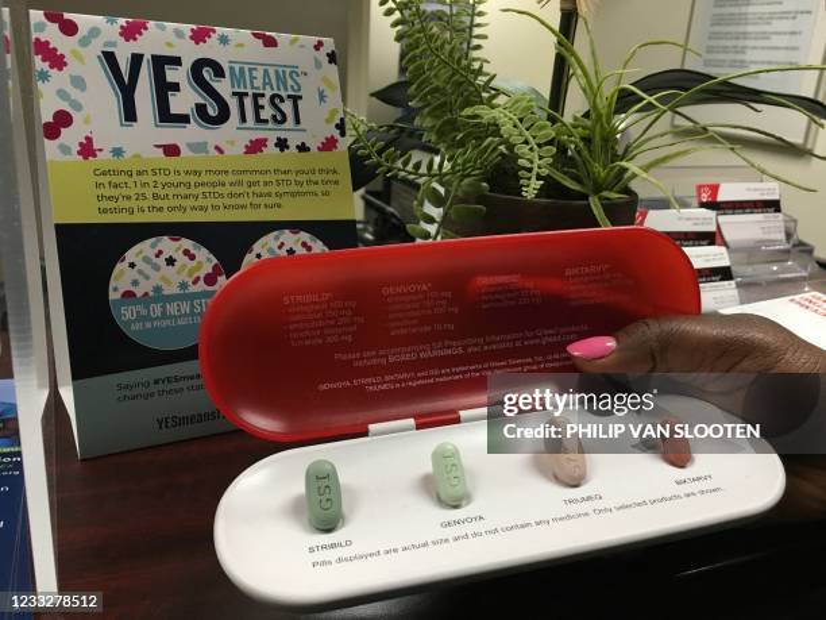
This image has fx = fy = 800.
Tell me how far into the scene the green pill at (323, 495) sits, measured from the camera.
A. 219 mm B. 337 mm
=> A
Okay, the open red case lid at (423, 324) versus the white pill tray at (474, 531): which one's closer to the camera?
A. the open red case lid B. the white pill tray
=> B
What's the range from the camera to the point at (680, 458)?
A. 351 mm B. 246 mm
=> B
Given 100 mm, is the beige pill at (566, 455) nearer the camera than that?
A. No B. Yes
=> A
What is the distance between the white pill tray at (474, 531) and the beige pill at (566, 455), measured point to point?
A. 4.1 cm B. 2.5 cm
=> A
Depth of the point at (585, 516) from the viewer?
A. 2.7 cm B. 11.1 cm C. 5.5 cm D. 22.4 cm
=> D
